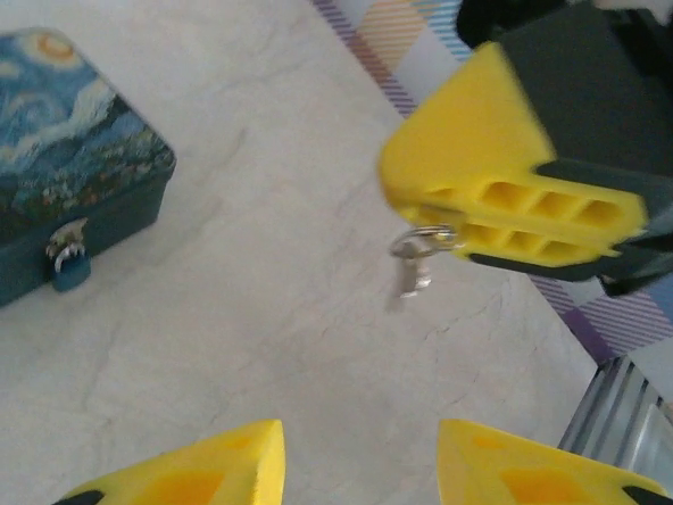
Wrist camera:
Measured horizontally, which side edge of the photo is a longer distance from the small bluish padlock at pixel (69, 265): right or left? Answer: Right
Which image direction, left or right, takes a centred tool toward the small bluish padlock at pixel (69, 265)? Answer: Left
